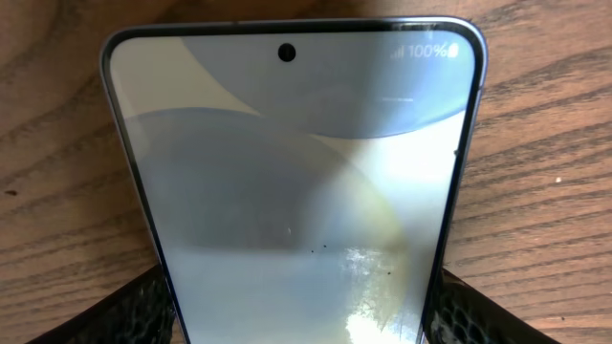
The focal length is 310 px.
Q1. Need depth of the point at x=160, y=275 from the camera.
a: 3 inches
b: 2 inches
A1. a

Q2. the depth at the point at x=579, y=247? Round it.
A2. 3 inches

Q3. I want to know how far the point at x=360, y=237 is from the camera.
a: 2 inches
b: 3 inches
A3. b

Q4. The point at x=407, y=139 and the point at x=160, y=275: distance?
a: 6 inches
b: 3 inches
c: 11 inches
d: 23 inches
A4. b

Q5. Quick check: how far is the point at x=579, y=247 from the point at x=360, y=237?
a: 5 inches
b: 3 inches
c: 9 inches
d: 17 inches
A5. b

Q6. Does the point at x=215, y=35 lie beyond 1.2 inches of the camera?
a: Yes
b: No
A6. a

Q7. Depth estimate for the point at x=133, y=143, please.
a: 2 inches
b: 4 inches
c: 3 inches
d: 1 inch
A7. c

